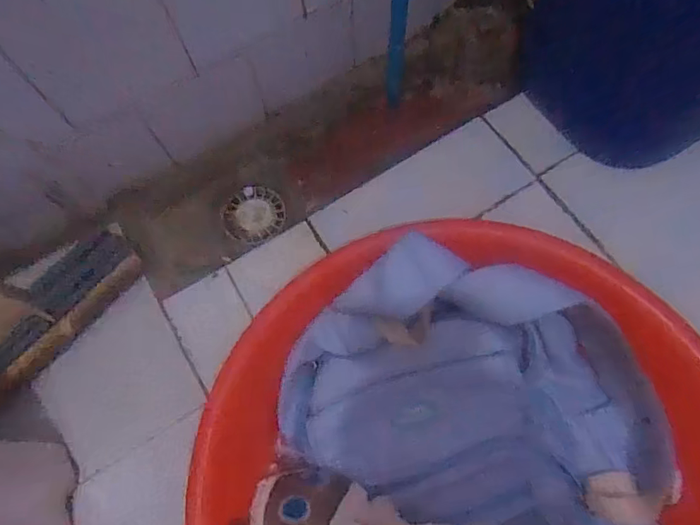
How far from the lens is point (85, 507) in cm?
56.8

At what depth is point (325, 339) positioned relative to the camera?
477 mm

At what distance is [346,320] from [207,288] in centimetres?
26.6

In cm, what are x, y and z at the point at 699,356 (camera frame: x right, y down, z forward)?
(31.7, 8.6, 42.8)

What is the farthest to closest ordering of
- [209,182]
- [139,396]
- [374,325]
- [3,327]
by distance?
[209,182] → [139,396] → [3,327] → [374,325]

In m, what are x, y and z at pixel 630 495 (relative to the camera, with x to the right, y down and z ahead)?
(0.266, 0.220, 0.447)

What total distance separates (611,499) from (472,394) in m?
0.16

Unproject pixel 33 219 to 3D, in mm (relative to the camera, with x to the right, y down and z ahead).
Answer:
(-415, -56, 626)

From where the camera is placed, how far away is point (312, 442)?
1.671ft

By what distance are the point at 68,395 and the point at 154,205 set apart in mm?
275

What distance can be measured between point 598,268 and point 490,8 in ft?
1.54

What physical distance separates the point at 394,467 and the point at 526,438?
0.14 m

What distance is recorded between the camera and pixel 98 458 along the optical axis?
0.59 m

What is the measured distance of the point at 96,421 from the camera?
60.1 cm

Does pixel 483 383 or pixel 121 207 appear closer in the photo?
pixel 483 383

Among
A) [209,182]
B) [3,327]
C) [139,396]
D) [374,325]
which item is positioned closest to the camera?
[374,325]

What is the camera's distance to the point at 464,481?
498mm

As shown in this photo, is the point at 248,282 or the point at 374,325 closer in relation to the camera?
the point at 374,325

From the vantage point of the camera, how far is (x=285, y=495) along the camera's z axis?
434 mm

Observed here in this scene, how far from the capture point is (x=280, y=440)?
1.669 feet

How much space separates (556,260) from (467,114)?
359mm

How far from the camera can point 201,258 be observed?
727mm

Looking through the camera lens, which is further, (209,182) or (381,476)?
(209,182)
